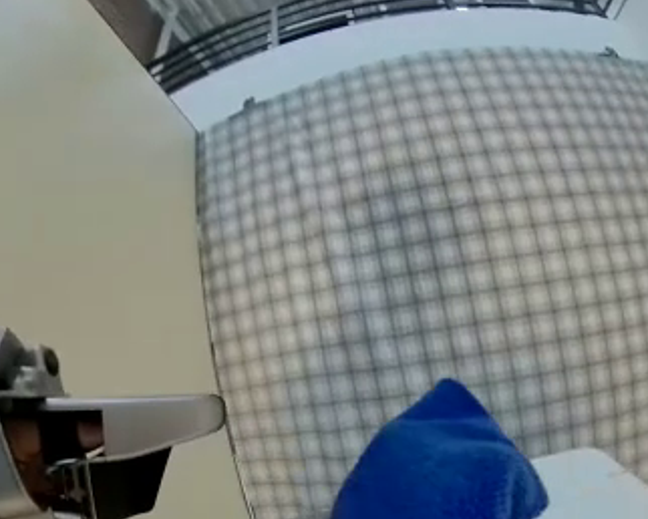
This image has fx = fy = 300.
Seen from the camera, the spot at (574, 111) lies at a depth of 80.3 cm.
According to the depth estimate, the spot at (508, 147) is 82.8 cm from the camera.
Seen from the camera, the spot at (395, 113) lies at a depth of 96.7 cm.
